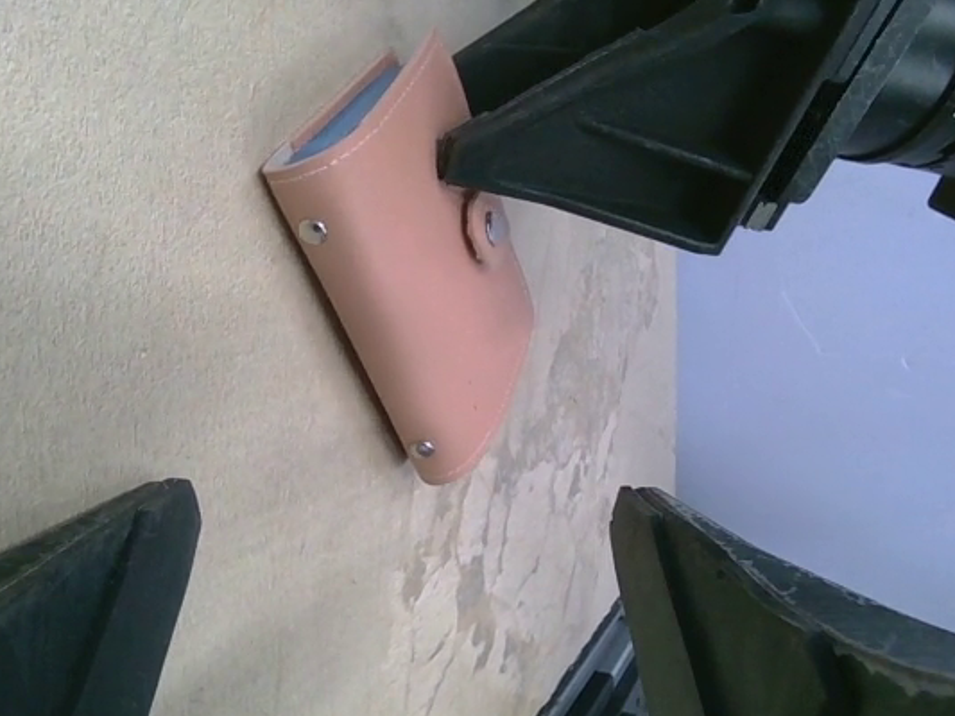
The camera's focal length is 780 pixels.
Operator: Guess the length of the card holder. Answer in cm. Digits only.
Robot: 10.7
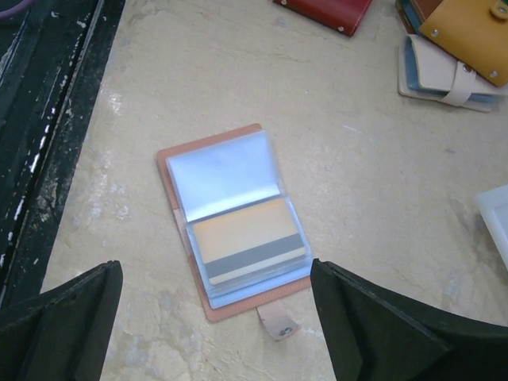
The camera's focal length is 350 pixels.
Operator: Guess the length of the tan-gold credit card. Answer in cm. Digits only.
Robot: 8.7
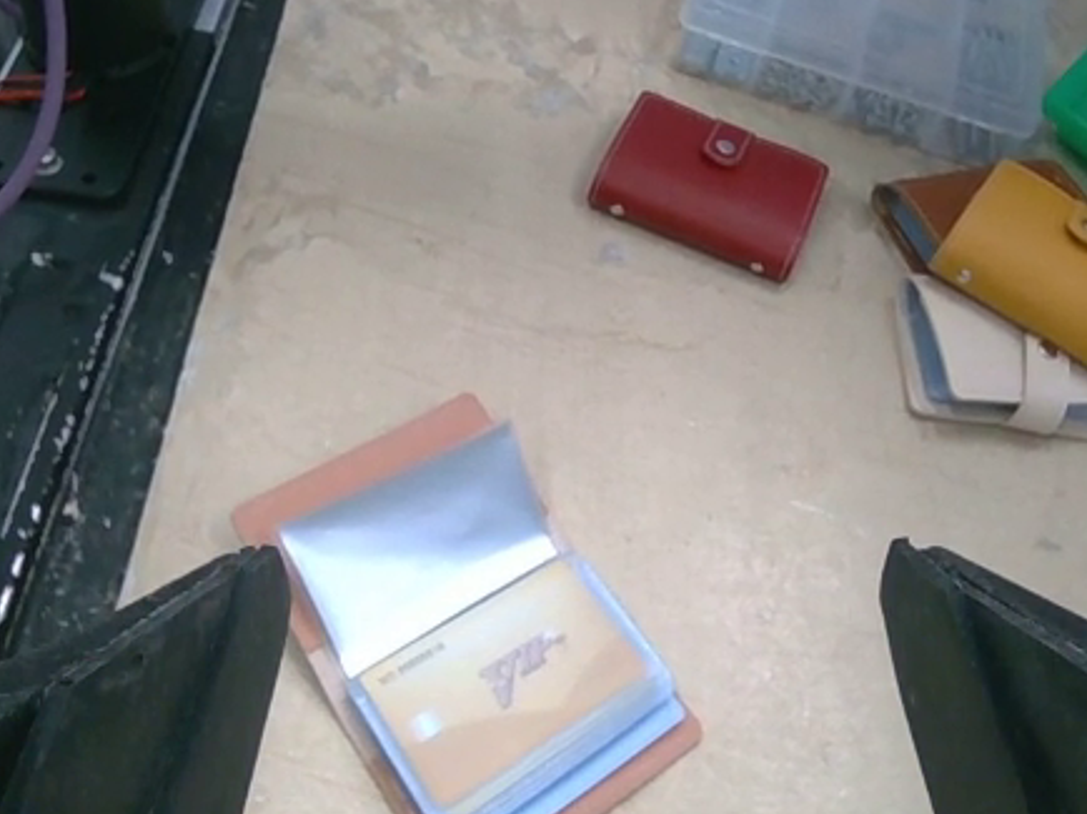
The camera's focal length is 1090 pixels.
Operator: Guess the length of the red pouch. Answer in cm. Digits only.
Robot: 10.3
